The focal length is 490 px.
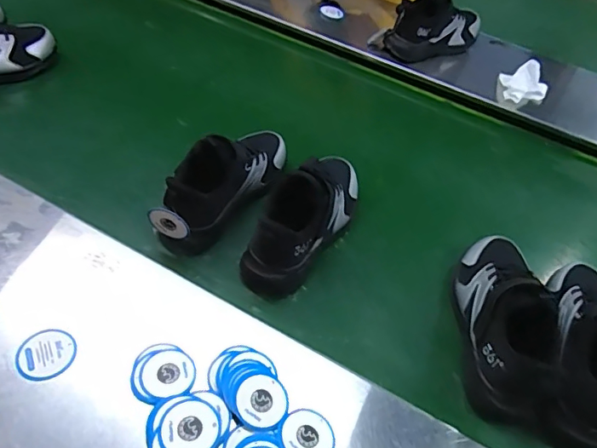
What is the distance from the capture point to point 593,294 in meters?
0.513

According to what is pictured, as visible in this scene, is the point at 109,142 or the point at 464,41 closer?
the point at 109,142

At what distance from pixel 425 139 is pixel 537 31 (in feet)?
6.161

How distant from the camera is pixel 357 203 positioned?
652mm

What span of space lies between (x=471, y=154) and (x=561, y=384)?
424mm

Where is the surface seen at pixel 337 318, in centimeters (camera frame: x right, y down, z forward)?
(4.3, 10.4, 54.0)

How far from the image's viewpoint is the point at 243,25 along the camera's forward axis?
3.101 ft

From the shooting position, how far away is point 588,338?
45.8 centimetres

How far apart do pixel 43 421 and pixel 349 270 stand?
1.122 feet

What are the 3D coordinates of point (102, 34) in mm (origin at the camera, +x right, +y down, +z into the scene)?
(-351, -339, 885)

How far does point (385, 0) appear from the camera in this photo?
1188 mm

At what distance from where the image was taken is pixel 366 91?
86.9 cm

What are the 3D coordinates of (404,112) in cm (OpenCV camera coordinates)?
(18.4, -19.2, 85.0)

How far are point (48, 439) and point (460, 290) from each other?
1.390 ft

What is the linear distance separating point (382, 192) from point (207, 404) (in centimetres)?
39.1

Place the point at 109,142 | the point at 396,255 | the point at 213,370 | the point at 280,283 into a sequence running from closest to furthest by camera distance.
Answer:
1. the point at 213,370
2. the point at 280,283
3. the point at 396,255
4. the point at 109,142

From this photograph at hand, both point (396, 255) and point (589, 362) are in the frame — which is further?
point (396, 255)

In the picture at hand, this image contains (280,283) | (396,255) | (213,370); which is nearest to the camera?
(213,370)

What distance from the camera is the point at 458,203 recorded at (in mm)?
700

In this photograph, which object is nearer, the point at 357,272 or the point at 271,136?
the point at 357,272

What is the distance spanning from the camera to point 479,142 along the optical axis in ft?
2.662

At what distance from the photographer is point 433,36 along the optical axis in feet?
2.811

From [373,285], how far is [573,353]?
0.690 feet
